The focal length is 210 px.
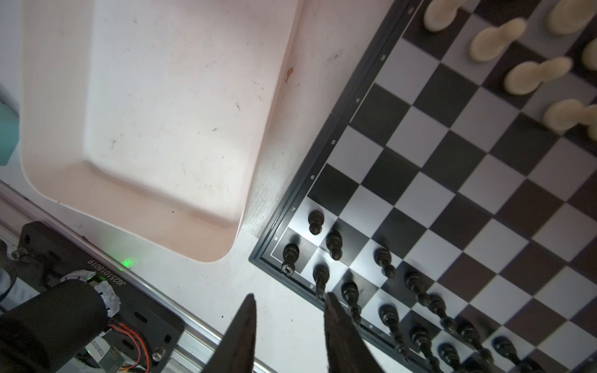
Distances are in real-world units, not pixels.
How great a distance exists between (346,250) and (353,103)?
0.323 ft

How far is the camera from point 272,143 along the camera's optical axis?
171 mm

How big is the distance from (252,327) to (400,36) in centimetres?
16.7

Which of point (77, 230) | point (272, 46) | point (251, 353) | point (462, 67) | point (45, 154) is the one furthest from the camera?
point (77, 230)

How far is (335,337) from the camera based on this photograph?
72 millimetres

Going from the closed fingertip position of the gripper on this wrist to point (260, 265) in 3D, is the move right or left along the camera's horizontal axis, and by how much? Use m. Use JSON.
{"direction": "left", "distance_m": 0.021}

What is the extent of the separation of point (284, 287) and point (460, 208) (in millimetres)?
152

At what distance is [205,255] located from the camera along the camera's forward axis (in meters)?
0.160

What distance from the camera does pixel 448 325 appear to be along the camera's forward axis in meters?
0.133

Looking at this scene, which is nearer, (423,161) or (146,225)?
(423,161)

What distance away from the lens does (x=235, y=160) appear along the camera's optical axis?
0.177 m

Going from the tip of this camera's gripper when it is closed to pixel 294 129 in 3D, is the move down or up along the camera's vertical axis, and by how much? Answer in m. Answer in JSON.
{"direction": "up", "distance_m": 0.092}

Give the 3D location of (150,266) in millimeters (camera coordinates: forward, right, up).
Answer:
(217, -143, -78)

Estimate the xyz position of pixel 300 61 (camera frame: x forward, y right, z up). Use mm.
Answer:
(156, 9, 88)

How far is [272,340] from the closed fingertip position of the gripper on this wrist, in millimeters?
149

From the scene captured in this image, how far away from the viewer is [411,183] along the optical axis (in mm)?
142

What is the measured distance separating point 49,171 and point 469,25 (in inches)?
12.71

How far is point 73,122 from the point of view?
188 millimetres

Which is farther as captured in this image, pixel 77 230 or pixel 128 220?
pixel 77 230

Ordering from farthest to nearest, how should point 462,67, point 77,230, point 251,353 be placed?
point 77,230
point 462,67
point 251,353

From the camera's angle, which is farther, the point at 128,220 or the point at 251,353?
the point at 128,220

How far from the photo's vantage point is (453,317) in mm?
154

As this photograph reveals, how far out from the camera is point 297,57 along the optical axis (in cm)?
15.6

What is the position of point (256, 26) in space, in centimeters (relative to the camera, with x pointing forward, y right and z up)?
(15.5, -2.4, 11.1)

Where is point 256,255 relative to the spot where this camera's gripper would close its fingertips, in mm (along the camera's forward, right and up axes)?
(75, -25, -2)

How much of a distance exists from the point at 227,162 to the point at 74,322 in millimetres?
189

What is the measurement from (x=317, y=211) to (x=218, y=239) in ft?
0.281
